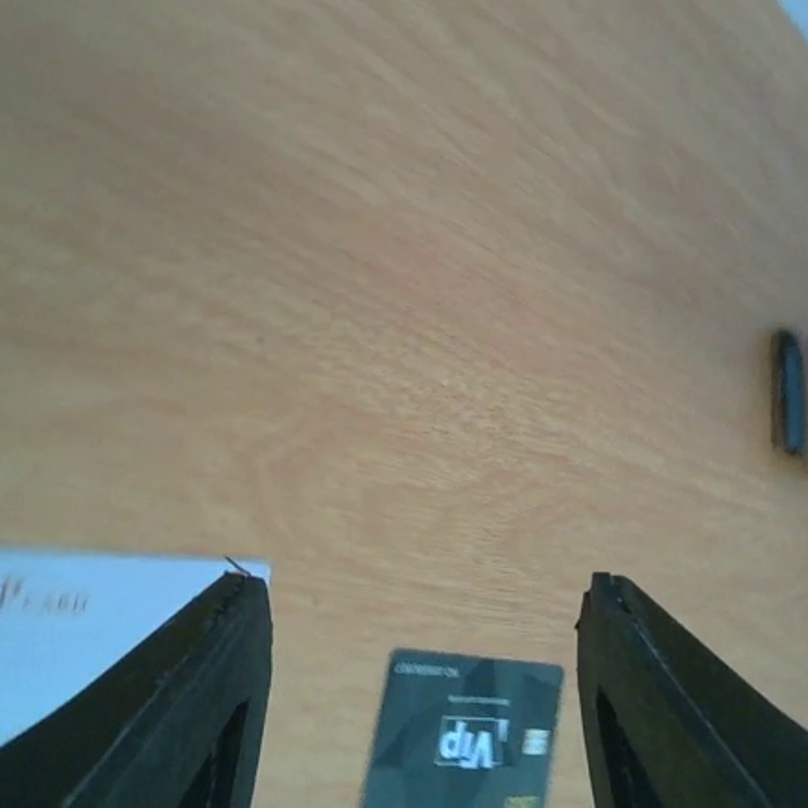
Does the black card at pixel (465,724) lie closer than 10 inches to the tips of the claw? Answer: yes
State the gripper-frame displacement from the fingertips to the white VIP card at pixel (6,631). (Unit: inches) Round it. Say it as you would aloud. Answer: four inches to the left, two inches down and two inches forward
